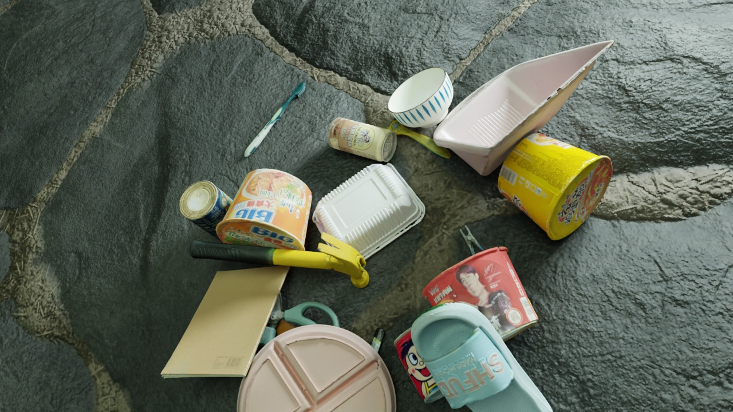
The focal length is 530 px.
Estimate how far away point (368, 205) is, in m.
0.853
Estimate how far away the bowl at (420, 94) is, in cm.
91.8
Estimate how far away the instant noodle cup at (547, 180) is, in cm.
77.2
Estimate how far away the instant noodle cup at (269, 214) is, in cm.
88.8
